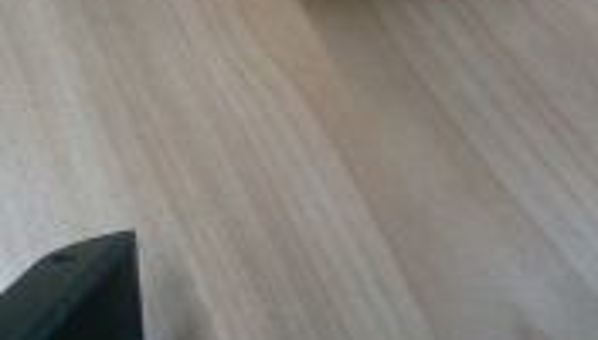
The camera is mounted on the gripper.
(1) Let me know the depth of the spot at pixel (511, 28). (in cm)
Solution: 13.6 cm
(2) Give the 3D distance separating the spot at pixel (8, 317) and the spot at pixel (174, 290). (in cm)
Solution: 4.2 cm
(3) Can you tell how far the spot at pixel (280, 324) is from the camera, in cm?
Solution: 10.6 cm
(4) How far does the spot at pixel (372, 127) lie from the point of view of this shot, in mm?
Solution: 125 mm
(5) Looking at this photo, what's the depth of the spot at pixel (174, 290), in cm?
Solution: 11.0 cm
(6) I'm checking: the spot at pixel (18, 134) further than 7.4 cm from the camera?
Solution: Yes
